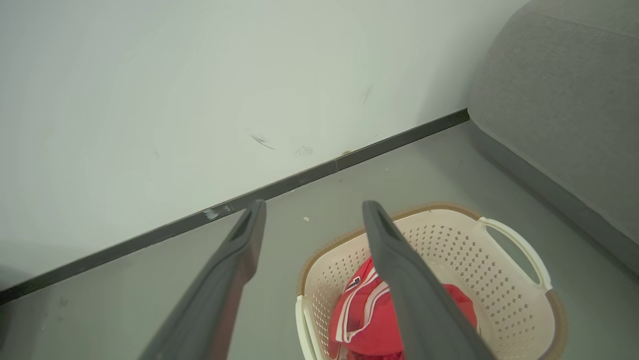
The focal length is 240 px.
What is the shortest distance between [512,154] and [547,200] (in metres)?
0.13

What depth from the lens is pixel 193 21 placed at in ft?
1.15

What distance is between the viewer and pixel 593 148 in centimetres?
32.6

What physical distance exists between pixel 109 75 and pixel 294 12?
30.8cm

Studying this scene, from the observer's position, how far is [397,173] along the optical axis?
63.0cm

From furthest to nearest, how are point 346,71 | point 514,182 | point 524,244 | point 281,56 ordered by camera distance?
point 514,182 > point 346,71 > point 281,56 > point 524,244

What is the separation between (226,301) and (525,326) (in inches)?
15.47

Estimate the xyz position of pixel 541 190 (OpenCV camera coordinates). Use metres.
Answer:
(0.426, 0.001, 0.458)

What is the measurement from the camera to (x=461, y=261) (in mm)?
400

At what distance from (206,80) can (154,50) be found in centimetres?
8.3

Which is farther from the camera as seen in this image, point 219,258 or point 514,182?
point 514,182

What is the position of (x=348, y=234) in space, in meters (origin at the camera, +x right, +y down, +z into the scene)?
(0.041, 0.067, 0.366)

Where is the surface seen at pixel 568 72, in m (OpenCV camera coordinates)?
(0.355, -0.168, 0.330)

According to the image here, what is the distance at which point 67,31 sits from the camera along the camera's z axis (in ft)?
1.00

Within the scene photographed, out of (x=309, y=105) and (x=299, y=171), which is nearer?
(x=309, y=105)

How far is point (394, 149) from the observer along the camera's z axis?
68.5 cm

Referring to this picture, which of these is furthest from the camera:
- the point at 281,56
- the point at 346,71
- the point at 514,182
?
the point at 514,182

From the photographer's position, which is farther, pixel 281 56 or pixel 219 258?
pixel 281 56

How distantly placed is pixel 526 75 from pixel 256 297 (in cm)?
62.9

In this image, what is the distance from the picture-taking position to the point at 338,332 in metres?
0.31

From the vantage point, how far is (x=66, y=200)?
472 millimetres

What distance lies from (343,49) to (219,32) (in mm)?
218

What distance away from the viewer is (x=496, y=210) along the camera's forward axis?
0.51 m
